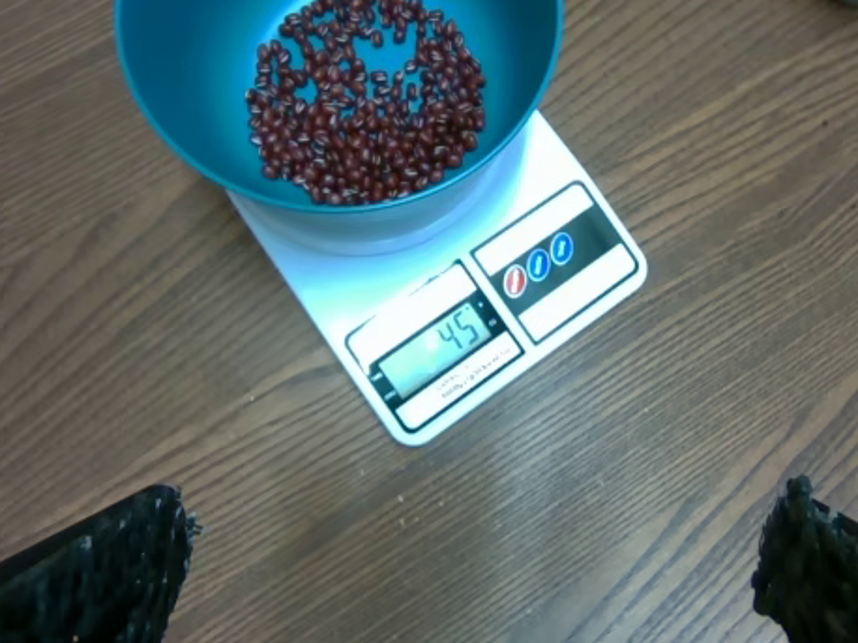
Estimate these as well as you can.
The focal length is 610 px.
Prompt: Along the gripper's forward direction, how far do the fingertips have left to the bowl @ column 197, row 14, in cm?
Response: approximately 21.9 centimeters

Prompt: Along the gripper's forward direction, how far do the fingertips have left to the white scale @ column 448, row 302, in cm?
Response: approximately 19.4 centimeters

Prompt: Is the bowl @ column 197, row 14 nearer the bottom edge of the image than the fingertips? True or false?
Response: false

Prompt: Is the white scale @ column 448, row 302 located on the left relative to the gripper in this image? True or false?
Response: true

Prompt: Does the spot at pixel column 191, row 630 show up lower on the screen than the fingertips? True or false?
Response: true

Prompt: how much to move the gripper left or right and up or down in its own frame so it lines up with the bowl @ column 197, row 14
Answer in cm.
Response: 12.5 centimeters to the left, 7.1 centimeters up

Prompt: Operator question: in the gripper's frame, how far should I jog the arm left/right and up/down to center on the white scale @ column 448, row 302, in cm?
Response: 1.8 centimeters to the left, 5.5 centimeters down

